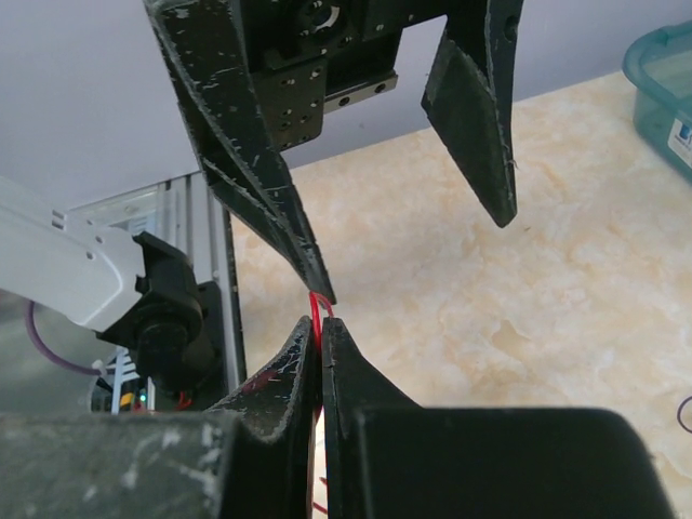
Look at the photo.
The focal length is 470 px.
The image puts pixel (108, 407) at a depth of 0.45 metres.
Along the camera's viewing axis, pixel (404, 112) is 0.66 metres out.
When pixel (411, 130) and pixel (51, 256) are compared by camera distance, the farther is pixel (411, 130).
